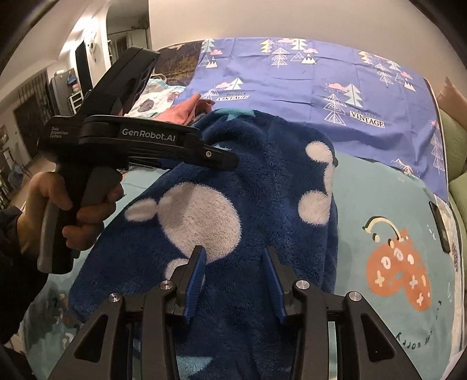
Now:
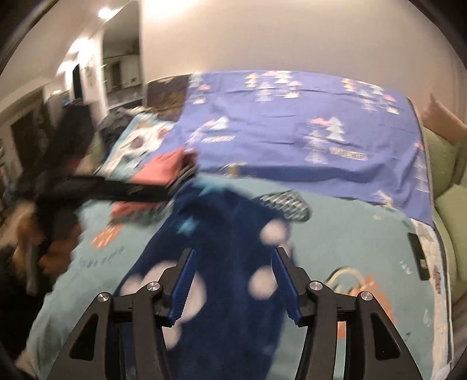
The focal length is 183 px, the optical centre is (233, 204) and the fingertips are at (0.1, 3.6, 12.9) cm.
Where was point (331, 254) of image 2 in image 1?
[364, 204]
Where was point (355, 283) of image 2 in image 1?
[392, 234]
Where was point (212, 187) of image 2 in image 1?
[237, 112]
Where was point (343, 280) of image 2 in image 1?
[380, 229]
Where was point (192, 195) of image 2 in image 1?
[216, 123]
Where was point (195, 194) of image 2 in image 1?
[219, 121]
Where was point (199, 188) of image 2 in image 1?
[223, 114]
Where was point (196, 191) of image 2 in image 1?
[220, 118]
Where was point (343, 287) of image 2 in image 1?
[382, 237]
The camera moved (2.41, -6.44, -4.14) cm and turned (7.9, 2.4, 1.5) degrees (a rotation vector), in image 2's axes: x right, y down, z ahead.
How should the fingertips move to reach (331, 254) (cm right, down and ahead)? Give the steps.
In image 1: (364, 204)
Lens distortion: too large to triangulate
Estimated depth ≈ 28.3 cm
Right of the camera ≈ 17.6 cm
Down from the camera ≈ 8.9 cm
Offset = (right, down, depth) − fingertips = (17.6, 8.9, 28.3) − (0.1, 3.6, 12.9) = (17.5, 5.3, 15.4) cm
If I closed now, would that point be between the fingertips? no
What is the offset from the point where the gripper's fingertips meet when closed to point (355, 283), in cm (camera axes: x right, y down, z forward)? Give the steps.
In image 1: (392, 234)
Lens distortion: too large to triangulate
Estimated depth ≈ 22.8 cm
Right of the camera ≈ 20.0 cm
Down from the camera ≈ 12.9 cm
Offset = (right, down, depth) − fingertips = (20.0, 12.9, 22.8) − (0.1, 3.6, 12.9) = (19.9, 9.3, 9.9) cm
If I closed now, would that point be between the fingertips? no
